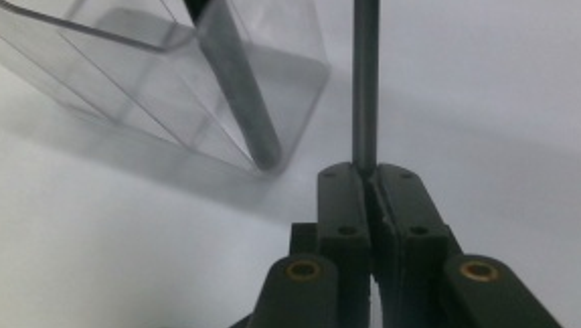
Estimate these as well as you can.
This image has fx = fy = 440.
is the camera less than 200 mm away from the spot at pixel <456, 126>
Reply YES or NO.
YES
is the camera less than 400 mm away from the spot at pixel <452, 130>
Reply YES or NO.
YES
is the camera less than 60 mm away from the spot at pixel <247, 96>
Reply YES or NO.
NO
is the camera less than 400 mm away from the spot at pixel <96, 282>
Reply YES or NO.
YES
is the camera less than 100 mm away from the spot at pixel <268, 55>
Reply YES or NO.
NO
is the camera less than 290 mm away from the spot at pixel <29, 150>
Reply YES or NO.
YES
